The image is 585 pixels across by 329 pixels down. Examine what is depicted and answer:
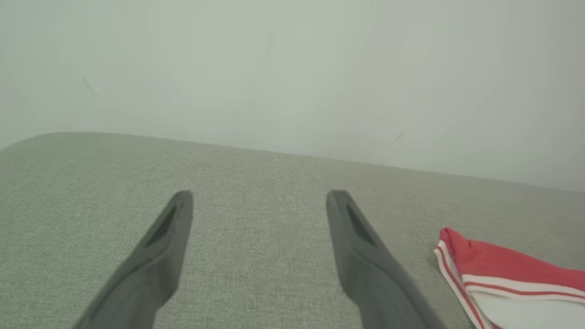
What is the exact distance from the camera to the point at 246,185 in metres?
0.364

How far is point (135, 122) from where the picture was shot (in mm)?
621

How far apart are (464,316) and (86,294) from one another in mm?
273

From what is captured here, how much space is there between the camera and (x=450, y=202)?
0.409 meters

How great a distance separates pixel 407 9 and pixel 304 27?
17.0 cm

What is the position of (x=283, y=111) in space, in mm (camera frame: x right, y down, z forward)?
(-17, -98, 637)

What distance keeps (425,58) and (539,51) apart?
7.90 inches

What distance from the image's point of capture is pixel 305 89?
0.624 metres

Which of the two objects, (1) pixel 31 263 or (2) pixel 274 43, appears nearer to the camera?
(1) pixel 31 263

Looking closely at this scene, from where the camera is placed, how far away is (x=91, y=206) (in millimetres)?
293

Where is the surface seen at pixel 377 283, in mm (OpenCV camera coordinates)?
(20, 27, 77)

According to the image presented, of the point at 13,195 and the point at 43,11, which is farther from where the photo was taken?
the point at 43,11

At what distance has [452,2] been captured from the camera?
23.04 inches

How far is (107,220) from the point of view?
0.278 meters

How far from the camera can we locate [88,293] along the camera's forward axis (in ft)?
0.689

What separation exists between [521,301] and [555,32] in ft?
1.811

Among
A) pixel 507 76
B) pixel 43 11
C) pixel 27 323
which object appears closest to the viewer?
pixel 27 323

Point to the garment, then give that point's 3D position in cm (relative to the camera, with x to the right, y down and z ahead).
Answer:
(565, 315), at (20.9, 11.6, 26.0)
